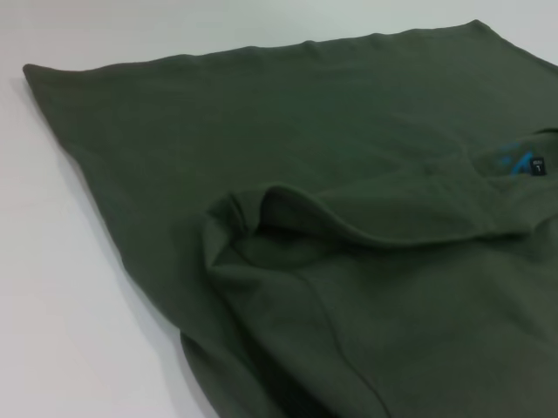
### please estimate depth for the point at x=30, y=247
Judging by eye, the point at x=30, y=247 is 28.1 cm from the camera.

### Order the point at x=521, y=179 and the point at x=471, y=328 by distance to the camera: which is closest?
The nearer to the camera, of the point at x=521, y=179 and the point at x=471, y=328, is the point at x=471, y=328.

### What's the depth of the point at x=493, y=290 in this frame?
The depth of the point at x=493, y=290 is 29.4 cm.

